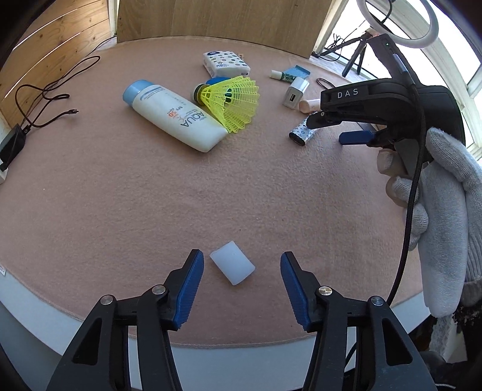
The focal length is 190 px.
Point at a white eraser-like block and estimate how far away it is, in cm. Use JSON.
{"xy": [228, 258], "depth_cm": 13.5}
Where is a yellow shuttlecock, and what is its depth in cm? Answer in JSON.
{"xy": [231, 99], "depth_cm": 17.2}
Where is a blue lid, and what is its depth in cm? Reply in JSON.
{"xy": [138, 86], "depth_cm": 16.3}
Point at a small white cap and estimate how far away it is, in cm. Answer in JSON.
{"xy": [276, 75], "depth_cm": 25.8}
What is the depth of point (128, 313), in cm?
6.1
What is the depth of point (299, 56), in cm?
36.8
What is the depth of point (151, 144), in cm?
16.9
